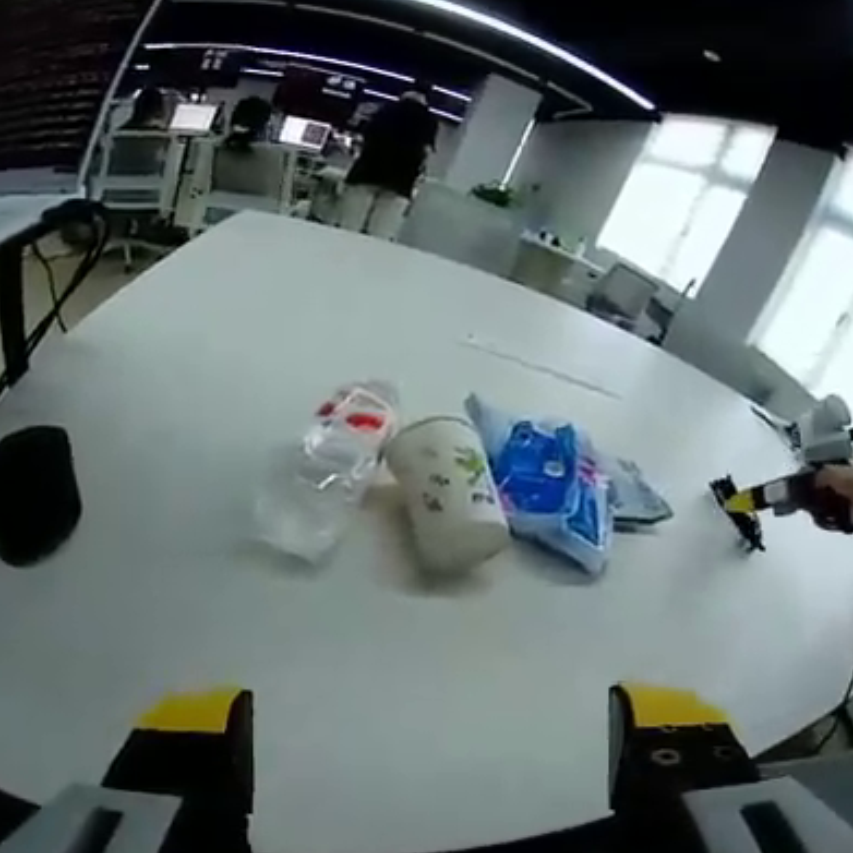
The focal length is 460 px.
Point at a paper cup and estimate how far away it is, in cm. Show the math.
Position in the image: (448, 489)
Edges: (422, 419), (471, 568)
Size in the image = sqrt((471 - 422)^2 + (568 - 419)^2) = 157 px
Physical size: about 10.0 cm
Depth = focal length * physical size / size in the image = 460 * 10.0 / 157 = 29.3 cm
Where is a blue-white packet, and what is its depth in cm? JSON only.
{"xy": [555, 487], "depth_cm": 35.9}
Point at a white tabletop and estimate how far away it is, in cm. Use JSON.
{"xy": [155, 389], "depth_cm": 31.7}
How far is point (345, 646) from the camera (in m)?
0.224
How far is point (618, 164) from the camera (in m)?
3.776
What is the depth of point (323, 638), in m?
0.224
